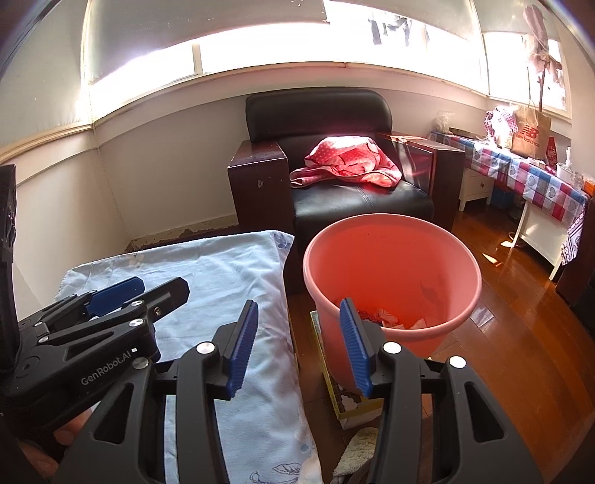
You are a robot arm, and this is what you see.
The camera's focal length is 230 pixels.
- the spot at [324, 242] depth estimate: 31.7 cm
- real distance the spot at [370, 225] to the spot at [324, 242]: 8.8 cm
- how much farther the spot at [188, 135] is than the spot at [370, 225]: 76.1 cm
